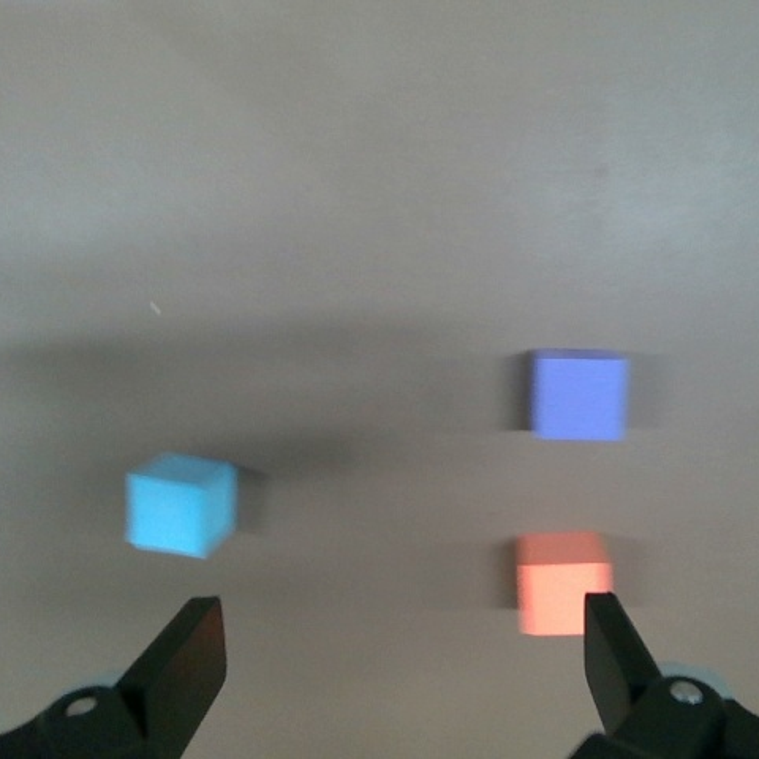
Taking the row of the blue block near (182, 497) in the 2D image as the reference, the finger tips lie below it.
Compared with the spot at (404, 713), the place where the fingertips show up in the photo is higher.
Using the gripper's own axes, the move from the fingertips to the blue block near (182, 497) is 192 mm to the left, 66 mm down and 309 mm forward.
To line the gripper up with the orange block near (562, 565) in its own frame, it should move 103 mm to the right and 116 mm down.
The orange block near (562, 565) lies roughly 331 mm from the fingertips.
